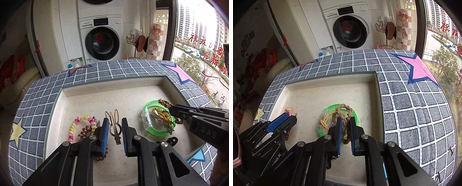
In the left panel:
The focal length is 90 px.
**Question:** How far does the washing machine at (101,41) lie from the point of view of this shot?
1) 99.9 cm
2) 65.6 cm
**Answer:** 1

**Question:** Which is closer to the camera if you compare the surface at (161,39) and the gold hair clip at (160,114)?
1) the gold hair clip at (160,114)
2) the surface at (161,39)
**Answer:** 1

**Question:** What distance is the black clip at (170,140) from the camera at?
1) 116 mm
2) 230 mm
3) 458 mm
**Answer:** 1

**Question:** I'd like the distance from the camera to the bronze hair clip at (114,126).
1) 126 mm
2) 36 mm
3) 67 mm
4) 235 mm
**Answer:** 1

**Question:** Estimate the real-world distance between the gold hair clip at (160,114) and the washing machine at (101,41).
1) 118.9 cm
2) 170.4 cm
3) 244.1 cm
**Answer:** 1

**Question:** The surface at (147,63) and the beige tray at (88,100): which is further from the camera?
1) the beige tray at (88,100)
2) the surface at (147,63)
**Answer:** 2

